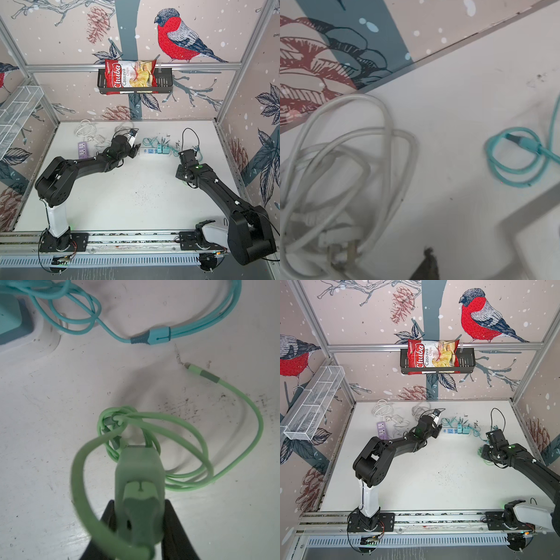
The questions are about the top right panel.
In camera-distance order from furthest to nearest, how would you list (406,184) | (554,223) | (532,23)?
1. (532,23)
2. (406,184)
3. (554,223)

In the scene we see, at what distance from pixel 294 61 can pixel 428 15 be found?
0.17 meters

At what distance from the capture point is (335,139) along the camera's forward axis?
32.8 centimetres

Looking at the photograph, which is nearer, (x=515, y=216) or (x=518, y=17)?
(x=515, y=216)

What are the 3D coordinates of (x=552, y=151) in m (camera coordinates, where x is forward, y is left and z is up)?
(0.224, -0.130, -0.012)

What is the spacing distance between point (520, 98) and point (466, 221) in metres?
0.14

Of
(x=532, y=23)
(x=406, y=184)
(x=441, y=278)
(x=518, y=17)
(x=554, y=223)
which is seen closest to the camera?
(x=554, y=223)

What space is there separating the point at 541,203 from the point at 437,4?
29.6cm

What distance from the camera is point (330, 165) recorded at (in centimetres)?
31.5

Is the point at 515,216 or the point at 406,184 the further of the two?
the point at 406,184

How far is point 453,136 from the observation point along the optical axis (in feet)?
0.92

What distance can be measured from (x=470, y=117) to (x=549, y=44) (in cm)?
15.6

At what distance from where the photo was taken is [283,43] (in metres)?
0.35

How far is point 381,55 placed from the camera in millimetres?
390

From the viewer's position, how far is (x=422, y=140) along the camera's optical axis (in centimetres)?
29.0

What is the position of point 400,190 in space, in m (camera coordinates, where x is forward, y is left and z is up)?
(0.266, 0.015, -0.045)

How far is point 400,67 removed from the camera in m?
0.41

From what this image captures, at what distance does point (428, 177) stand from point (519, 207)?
0.10 metres

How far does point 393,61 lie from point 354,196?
0.21 metres

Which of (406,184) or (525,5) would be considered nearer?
(406,184)

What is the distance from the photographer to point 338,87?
1.324ft

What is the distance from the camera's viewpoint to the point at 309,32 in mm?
352

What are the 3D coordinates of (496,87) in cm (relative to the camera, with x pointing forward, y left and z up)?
(29.5, -9.2, 6.1)
